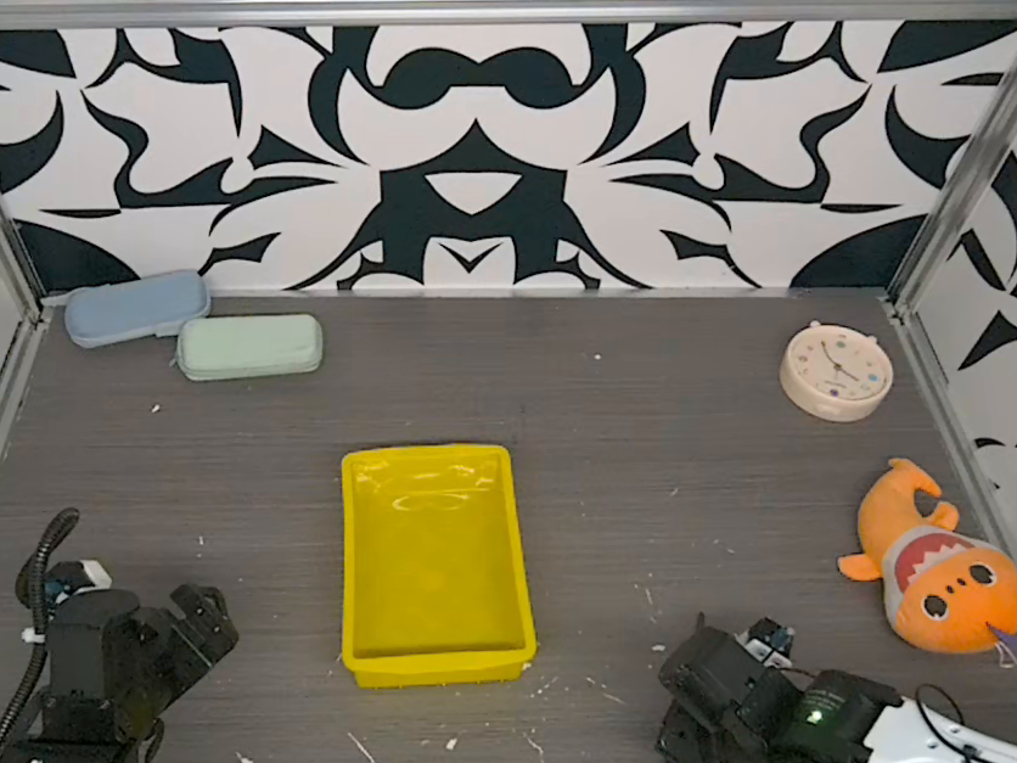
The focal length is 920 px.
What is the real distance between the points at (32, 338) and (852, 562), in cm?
105.7
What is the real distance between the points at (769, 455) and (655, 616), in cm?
24.6
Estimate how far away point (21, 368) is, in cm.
122.6
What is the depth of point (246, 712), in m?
0.87
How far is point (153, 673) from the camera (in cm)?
72.2
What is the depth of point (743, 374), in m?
1.15
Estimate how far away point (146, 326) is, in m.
1.17
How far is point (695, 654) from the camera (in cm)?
66.7
